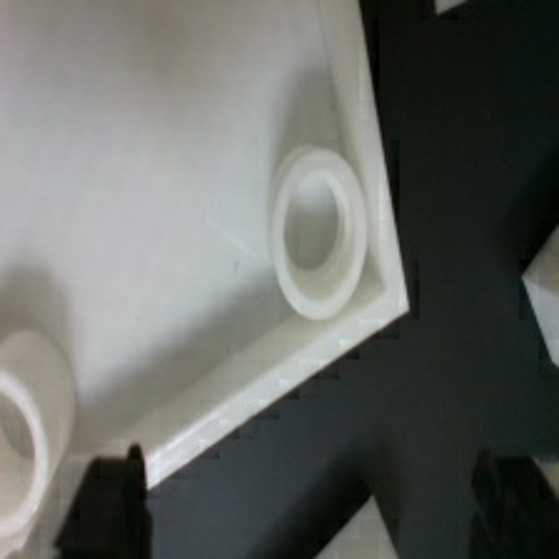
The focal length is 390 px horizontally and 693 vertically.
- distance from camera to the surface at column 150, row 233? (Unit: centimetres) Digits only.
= 15.2
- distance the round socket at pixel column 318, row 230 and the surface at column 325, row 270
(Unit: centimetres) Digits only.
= 1.1
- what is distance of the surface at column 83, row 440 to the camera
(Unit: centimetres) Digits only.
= 15.7
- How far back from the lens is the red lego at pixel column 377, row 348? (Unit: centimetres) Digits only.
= No red lego in this image
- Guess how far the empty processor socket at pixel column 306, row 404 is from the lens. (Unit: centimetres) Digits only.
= Empty processor socket not found
